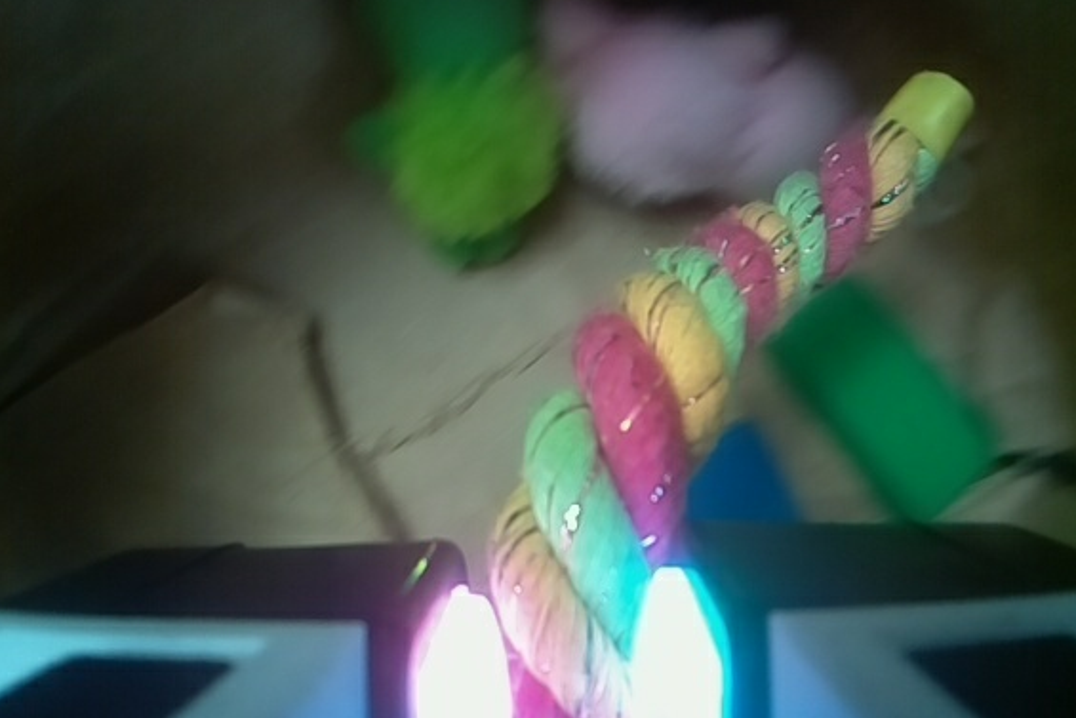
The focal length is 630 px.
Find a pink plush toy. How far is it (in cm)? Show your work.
Location: (696, 86)
Opposite edges: (679, 198), (705, 23)
Apparent size = sqrt((705 - 679)^2 + (198 - 23)^2) = 177 px
Actual size: about 3.8 cm
Depth = focal length * actual size / apparent size = 630 * 3.8 / 177 = 13.5 cm
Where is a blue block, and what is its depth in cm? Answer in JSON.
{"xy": [734, 477], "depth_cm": 16.1}
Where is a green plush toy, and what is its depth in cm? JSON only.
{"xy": [461, 153], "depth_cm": 13.5}
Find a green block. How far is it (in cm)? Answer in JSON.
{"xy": [886, 395], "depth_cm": 15.9}
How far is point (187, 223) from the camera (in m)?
0.16
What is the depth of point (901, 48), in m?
0.15
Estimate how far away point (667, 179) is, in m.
0.14
